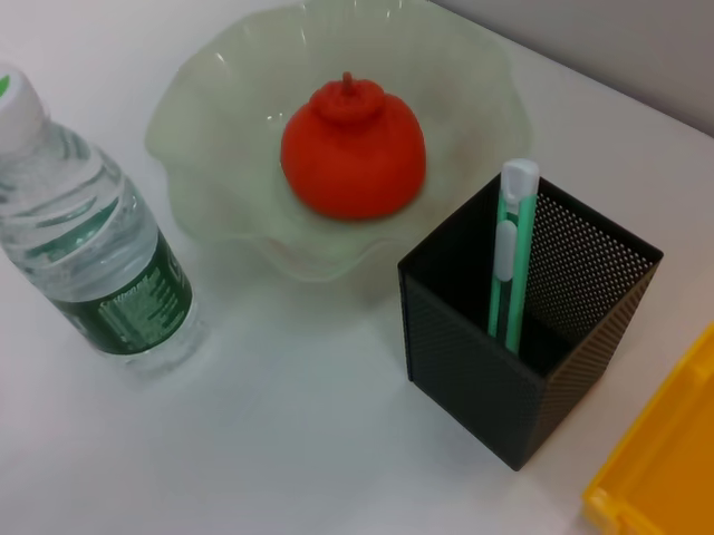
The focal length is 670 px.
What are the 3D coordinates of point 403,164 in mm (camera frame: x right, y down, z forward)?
(22, -61, 391)

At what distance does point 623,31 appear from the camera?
431 millimetres

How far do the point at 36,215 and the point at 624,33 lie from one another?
360mm

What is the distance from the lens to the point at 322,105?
14.78 inches

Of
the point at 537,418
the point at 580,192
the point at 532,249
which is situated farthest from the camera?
the point at 580,192

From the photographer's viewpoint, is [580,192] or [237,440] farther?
[580,192]

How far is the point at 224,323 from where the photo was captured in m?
0.384

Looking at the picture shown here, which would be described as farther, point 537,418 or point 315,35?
point 315,35

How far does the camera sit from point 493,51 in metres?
0.408

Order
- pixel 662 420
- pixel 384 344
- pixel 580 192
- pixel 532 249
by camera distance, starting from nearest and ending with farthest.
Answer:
pixel 662 420 < pixel 532 249 < pixel 384 344 < pixel 580 192

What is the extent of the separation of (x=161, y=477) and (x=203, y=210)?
0.466ft

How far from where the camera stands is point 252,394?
358 millimetres

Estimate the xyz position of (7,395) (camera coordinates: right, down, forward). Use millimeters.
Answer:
(-194, 68, 370)

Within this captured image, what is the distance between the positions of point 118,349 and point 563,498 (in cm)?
22.6

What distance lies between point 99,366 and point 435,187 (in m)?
0.221

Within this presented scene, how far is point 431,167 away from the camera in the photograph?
42.8 cm

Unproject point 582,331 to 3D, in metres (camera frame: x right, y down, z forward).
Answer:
(0.106, 0.030, 0.331)

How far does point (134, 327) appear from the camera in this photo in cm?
32.6

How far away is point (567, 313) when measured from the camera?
0.331 m

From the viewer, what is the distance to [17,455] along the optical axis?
350 millimetres

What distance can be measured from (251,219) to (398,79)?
13.9 cm

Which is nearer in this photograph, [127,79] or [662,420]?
[662,420]
